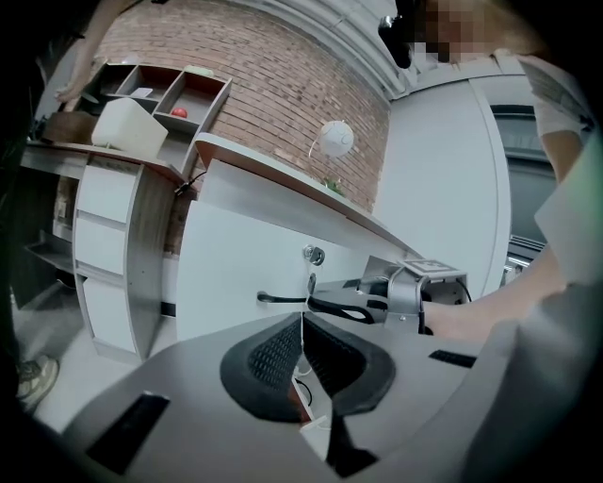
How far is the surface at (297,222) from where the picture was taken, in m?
That's 0.304 m.
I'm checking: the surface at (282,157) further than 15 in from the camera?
Yes
